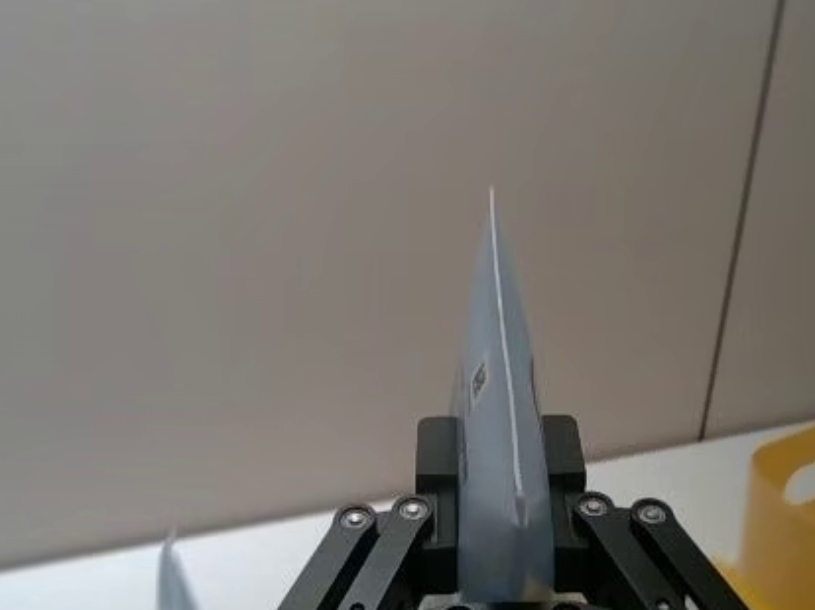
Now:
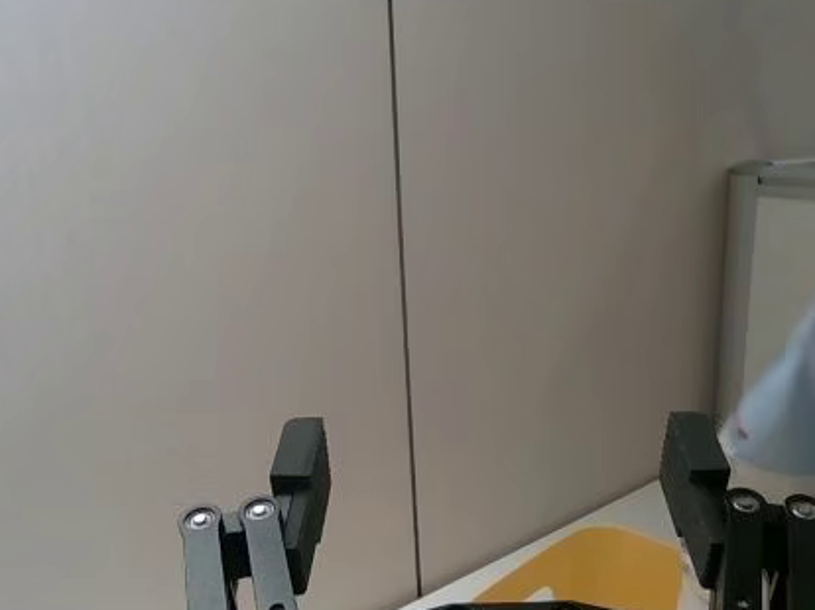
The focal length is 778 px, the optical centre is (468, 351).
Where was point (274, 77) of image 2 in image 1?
out of view
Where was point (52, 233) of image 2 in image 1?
out of view
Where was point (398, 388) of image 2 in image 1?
[734, 218]
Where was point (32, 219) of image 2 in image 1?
out of view
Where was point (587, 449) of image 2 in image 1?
out of view
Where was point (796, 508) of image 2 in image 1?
on the gripper
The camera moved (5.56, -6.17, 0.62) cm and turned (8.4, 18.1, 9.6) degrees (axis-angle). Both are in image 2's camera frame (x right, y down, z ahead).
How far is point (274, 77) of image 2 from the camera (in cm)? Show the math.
Same point in image 1: out of view, so can't triangulate
Depth ≈ 51.3 cm
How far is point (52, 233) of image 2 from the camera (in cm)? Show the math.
Same point in image 1: out of view, so can't triangulate
Depth ≈ 44.2 cm
